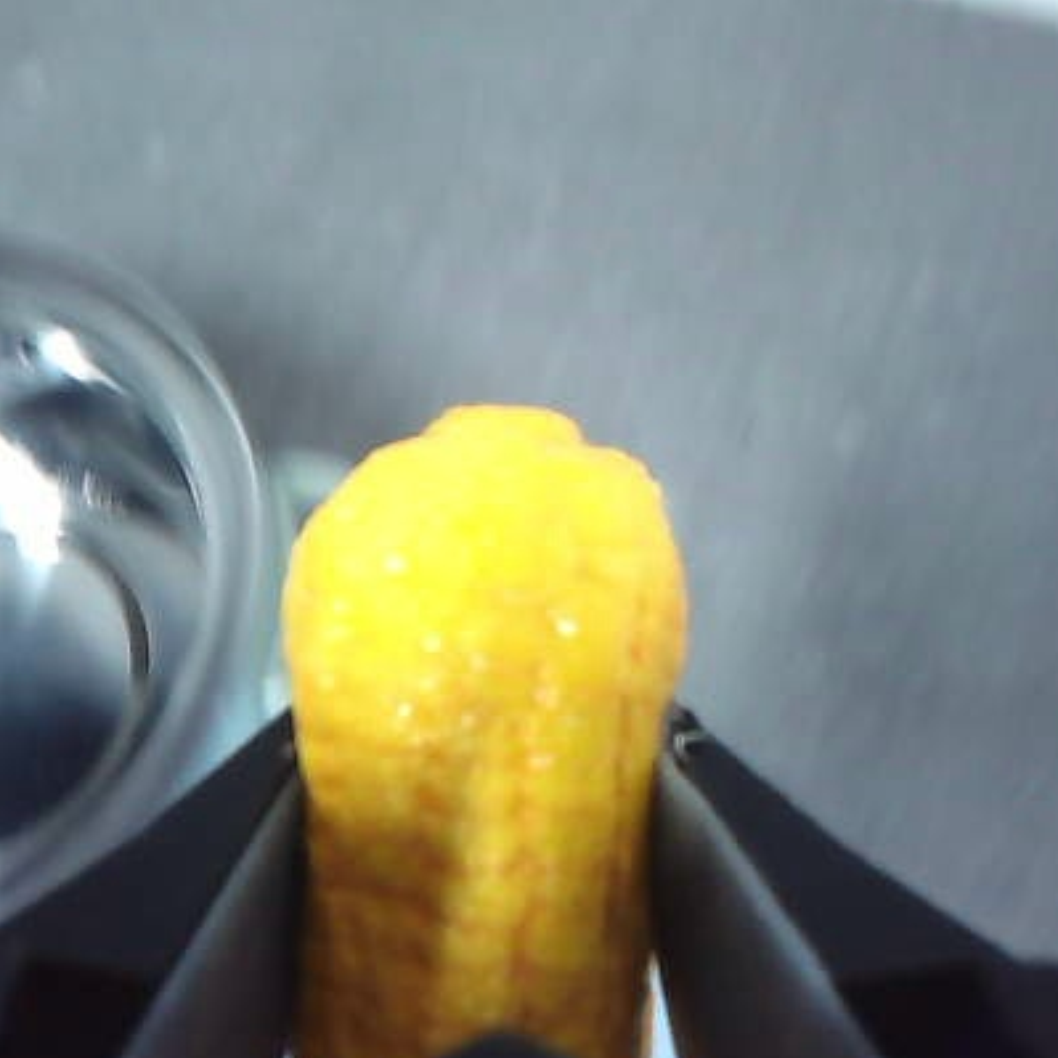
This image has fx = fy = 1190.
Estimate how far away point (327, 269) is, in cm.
52.7
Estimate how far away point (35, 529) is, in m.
0.417
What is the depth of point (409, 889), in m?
0.099
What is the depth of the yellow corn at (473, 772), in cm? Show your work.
Physical size ≈ 3.2 cm
Edge pixels: (300, 772), (653, 772)
Apparent size = 653 - 300 = 353 px
Distance = focal length * physical size / apparent size = 1190 * 3.2 / 353 = 10.8 cm
